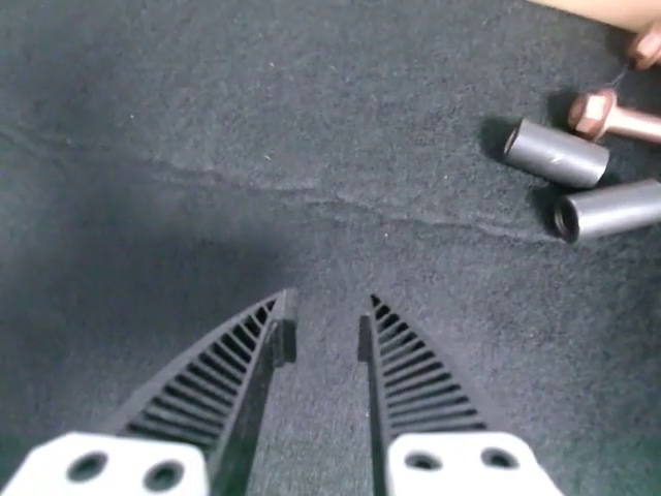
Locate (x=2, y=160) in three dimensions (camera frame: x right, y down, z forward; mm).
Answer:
(-132, -35, 189)

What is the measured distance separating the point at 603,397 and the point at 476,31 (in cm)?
15.3

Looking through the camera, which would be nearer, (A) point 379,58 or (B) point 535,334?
(B) point 535,334

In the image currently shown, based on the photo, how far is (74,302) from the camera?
0.17 meters

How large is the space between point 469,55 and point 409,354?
0.486ft

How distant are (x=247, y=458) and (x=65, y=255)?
123 mm

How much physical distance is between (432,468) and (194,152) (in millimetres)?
152

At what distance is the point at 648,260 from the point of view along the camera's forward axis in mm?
175

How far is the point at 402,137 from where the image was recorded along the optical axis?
189 mm

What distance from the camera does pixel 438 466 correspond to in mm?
75

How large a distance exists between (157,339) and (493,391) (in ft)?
0.40

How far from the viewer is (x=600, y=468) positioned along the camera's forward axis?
156mm

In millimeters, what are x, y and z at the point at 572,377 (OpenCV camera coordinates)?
(85, 46, 164)

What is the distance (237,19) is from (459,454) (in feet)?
0.64

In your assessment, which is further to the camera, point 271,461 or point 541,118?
point 541,118

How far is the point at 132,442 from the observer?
0.245ft

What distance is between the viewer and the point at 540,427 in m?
0.16

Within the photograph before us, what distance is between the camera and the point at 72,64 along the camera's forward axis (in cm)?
19.9

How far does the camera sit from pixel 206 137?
19.0 centimetres

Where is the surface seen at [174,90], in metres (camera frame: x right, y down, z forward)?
(-0.065, -0.065, 0.196)
